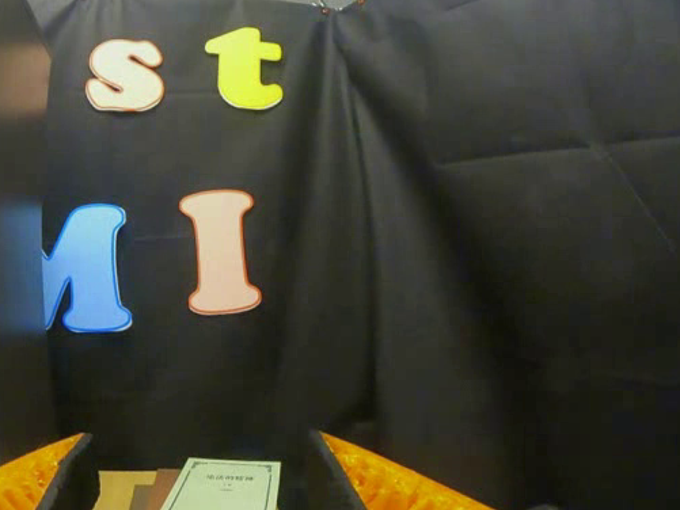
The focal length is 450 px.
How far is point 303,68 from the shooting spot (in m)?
1.041

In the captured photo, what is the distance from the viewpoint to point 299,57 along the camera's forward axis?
3.437ft

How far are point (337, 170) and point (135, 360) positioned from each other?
66.7 cm

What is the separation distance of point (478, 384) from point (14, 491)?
81.3 centimetres

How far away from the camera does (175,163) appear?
89.6 cm

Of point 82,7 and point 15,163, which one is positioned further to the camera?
point 82,7

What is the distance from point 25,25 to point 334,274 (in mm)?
825

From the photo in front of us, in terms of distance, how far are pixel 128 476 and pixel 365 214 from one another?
32.63 inches

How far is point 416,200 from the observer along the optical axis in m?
0.890

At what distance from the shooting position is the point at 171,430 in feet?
2.824

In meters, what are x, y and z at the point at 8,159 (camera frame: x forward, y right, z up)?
(0.422, -0.412, 0.147)

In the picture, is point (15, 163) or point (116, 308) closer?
point (15, 163)

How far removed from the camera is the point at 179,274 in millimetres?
883

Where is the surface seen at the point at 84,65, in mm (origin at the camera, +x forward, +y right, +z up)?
(824, -578, 539)

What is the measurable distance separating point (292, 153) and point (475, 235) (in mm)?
482

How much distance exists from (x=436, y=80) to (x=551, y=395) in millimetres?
708

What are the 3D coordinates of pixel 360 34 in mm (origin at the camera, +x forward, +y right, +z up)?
(984, 94, 627)

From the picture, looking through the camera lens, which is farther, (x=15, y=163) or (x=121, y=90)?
(x=121, y=90)

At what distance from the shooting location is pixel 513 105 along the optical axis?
2.419 feet

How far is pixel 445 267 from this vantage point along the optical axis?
2.764 ft

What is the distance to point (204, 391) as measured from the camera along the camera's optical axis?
2.935ft
